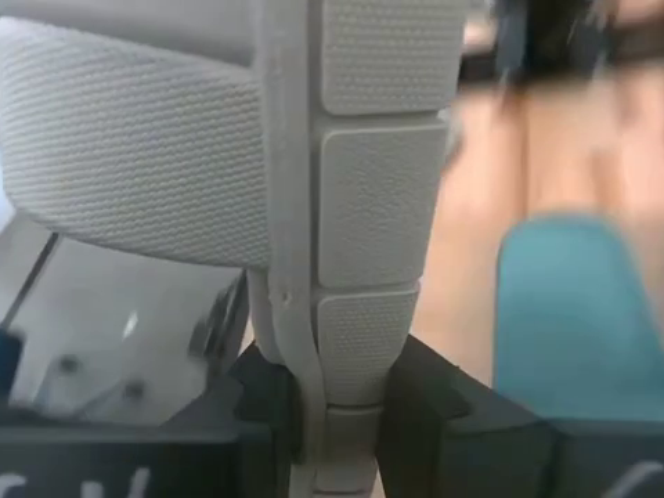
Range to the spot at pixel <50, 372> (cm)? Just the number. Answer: 173.7
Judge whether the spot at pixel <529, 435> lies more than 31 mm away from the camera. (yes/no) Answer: yes
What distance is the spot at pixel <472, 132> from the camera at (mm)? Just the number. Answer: 630
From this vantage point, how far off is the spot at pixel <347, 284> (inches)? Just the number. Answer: 2.8
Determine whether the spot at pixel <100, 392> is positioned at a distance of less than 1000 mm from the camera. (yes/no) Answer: no
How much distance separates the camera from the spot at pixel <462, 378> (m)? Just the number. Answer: 0.075
